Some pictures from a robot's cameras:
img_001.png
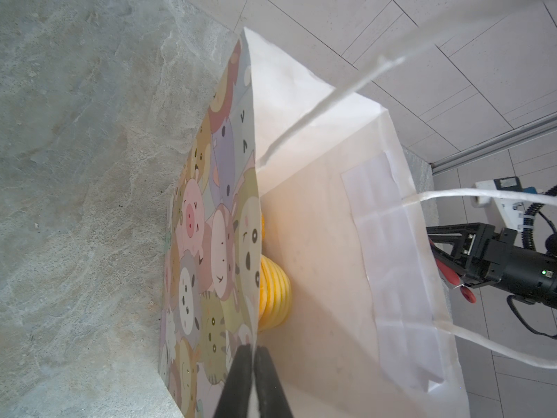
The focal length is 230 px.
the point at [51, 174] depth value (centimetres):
25.5
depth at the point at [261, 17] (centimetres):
54.1
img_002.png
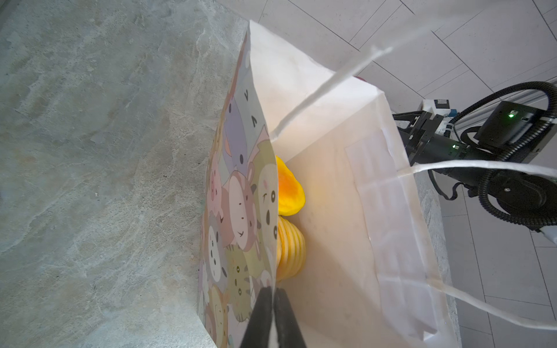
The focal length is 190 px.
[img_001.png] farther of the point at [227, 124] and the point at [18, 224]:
point at [18, 224]
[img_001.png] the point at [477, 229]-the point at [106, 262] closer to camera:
point at [106, 262]
